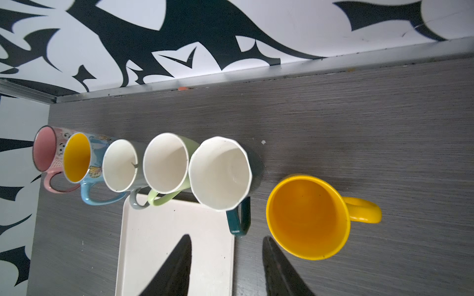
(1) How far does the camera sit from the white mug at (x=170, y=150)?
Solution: Around 27 centimeters.
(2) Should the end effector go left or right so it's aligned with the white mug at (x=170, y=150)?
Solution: Left.
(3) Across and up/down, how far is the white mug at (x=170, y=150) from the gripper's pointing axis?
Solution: Left 9 centimeters; down 3 centimeters.
